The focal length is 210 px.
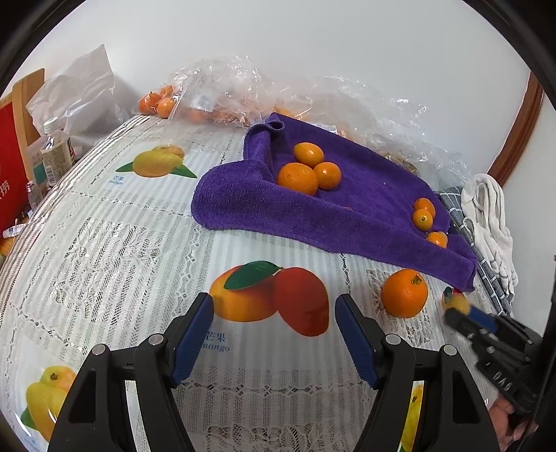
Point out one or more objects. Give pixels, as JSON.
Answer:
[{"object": "bottle", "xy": [56, 152]}]

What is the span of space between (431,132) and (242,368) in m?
0.603

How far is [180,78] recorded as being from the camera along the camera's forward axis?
22.6cm

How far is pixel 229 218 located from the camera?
0.521 ft

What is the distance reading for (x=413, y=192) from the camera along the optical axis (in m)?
0.328

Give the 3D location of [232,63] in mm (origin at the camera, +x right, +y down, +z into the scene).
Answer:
(-66, -278, 244)

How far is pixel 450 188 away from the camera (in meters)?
0.373

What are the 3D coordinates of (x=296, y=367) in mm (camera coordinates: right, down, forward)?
(13, 75, 110)

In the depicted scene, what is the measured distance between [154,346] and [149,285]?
0.060 m

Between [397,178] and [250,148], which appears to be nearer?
[250,148]

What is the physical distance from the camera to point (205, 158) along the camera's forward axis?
8.50 inches

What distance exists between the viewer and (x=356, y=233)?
17.0 cm

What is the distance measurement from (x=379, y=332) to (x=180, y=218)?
0.152 m

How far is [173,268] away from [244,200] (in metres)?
0.069

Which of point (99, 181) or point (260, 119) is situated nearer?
point (99, 181)

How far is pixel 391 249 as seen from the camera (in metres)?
0.182

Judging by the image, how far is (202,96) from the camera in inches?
9.63

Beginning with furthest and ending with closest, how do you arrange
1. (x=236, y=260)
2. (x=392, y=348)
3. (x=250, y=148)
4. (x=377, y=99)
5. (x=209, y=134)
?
(x=377, y=99) → (x=209, y=134) → (x=250, y=148) → (x=236, y=260) → (x=392, y=348)
